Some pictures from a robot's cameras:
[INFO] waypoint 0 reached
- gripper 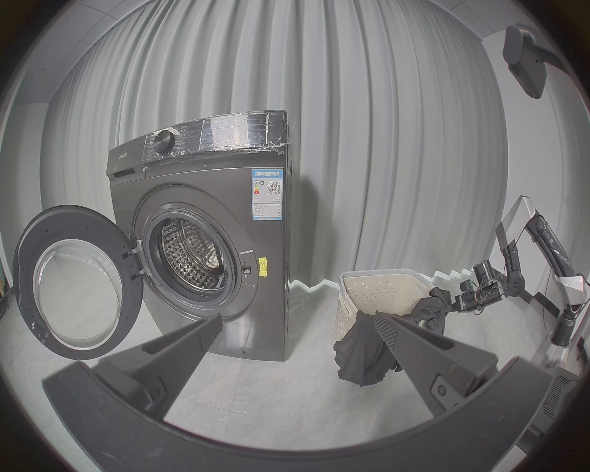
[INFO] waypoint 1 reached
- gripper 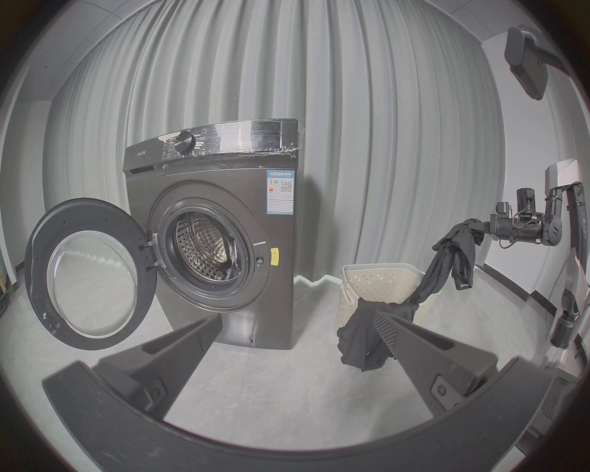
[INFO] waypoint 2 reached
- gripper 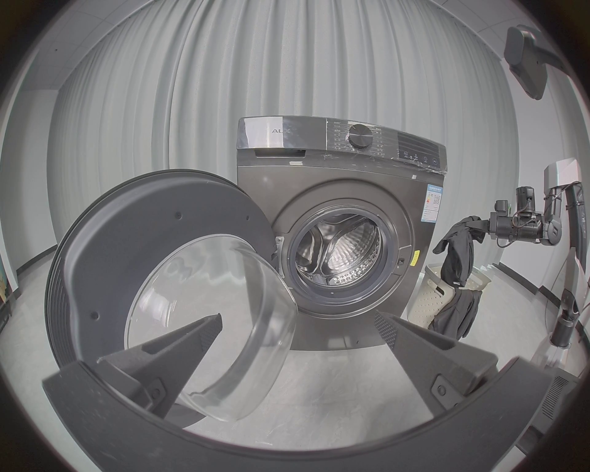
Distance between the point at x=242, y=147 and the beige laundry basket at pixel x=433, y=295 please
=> 93.0 centimeters.
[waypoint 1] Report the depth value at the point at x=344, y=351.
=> 48.3 centimeters.
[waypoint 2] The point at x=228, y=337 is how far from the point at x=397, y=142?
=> 59.0 centimeters.
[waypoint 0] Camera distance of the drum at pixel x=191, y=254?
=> 62.0 centimeters.
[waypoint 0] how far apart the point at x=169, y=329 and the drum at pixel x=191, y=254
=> 35.6 centimeters.
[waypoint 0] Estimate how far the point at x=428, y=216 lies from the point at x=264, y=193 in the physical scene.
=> 115.1 centimeters.
